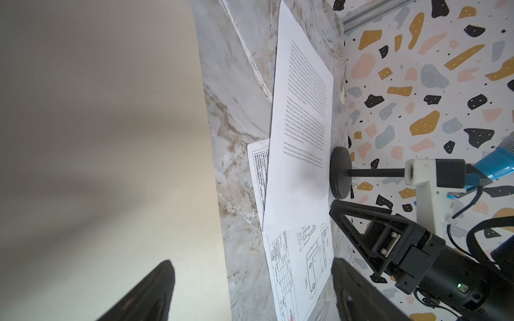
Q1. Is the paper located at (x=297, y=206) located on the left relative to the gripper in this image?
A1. No

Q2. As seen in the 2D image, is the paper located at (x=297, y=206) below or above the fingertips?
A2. The paper located at (x=297, y=206) appears above the fingertips in the 2D image.

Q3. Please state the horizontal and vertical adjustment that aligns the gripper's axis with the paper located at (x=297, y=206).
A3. It's 70 mm to the right and 88 mm down.

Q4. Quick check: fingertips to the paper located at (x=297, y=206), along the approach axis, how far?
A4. The paper located at (x=297, y=206) is 162 mm ahead.

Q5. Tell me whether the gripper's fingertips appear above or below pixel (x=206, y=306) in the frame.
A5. In the frame, the gripper's fingertips are above pixel (x=206, y=306).

